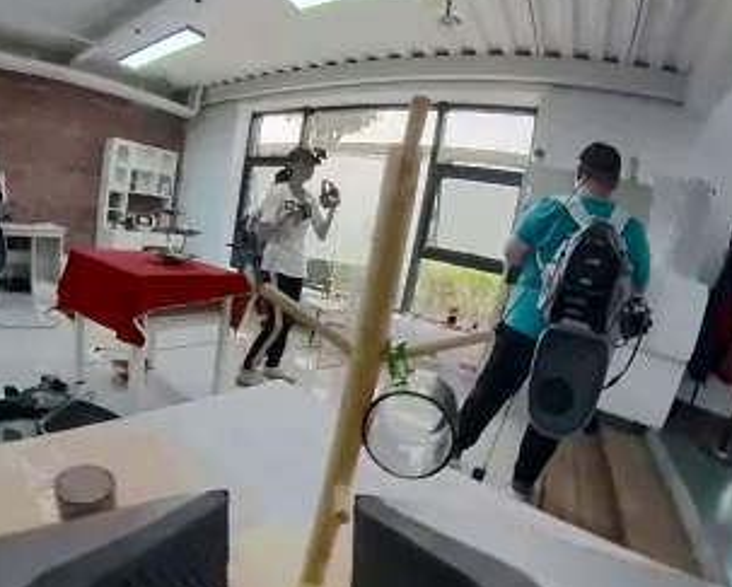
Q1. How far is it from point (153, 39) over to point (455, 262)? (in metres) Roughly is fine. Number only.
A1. 3.9

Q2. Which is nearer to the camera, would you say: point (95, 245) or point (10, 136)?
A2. point (10, 136)

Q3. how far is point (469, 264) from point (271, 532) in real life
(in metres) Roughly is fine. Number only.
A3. 3.5

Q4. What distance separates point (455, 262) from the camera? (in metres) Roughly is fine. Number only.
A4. 3.6

